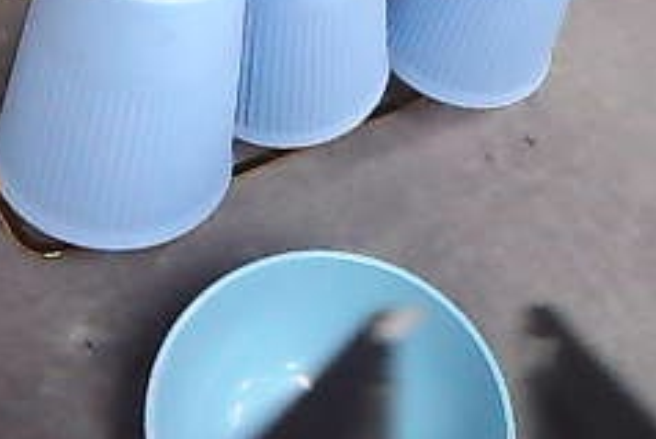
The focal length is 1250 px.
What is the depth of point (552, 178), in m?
0.57
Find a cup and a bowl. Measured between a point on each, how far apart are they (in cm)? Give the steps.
Cup: pixel (114, 131), depth ≈ 39.0 cm
Bowl: pixel (249, 349), depth ≈ 43.6 cm
Difference in the image plane ≈ 8.6 cm
Depth difference = 43.6 − 39.0 = 4.6 cm
Total distance = √(difference in the image plane² + depth difference²) = √(8.6² + 4.6²) = 9.8 cm
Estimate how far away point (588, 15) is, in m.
0.65
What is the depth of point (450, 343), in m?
0.44
